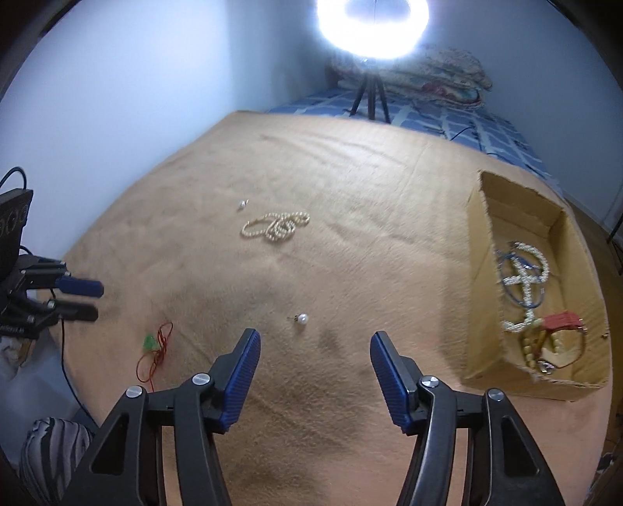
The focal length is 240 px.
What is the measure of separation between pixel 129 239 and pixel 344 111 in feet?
2.216

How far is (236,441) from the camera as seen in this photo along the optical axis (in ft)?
0.467

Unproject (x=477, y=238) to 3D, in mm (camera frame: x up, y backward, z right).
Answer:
(34, -206, 172)

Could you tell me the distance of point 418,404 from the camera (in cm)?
6.8

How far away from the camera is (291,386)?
0.555 feet

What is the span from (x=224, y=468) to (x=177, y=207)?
0.356 m

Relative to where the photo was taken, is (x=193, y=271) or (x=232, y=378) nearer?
(x=232, y=378)

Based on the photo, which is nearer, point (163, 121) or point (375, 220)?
point (375, 220)

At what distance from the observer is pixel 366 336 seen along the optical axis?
190 mm

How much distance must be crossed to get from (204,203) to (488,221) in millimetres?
364

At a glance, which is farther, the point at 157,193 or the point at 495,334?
the point at 157,193

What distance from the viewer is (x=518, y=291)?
190 mm

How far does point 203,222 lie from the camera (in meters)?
0.297

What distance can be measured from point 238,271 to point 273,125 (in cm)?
45.7

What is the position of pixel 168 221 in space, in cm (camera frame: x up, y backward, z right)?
(7.5, -31.0, -21.7)

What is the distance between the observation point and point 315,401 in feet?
0.529

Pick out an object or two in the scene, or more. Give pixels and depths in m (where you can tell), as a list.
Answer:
- tripod (368, 97): 0.476 m
- cardboard box (576, 234)
- blanket (351, 187): 0.322 m

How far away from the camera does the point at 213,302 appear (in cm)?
22.1
